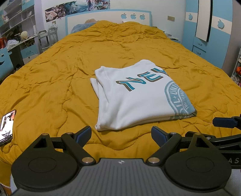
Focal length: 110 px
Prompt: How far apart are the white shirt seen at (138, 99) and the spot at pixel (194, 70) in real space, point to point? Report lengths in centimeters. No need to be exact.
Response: around 42 centimeters

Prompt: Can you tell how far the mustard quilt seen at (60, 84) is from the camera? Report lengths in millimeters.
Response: around 389 millimeters

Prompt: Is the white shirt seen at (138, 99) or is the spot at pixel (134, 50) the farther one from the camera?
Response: the spot at pixel (134, 50)

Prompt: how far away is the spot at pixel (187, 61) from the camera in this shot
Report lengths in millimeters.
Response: around 587 millimeters

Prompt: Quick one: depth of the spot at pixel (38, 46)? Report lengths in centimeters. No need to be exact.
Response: around 136 centimeters

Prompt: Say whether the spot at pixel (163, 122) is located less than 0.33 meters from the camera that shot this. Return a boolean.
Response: true

